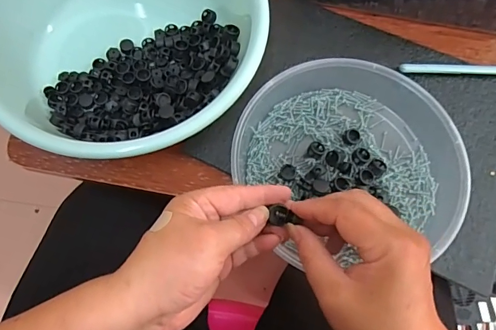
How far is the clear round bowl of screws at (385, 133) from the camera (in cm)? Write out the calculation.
Edge pixels: (239, 116), (468, 207)
True size ≈ 25.5 cm
Apparent size = √((468 − 239)² + (207 − 116)²) = 246 px
Focal length ≈ 400 px
Depth = focal length × true size ÷ apparent size = 400 × 25.5 ÷ 246 = 41.5 cm
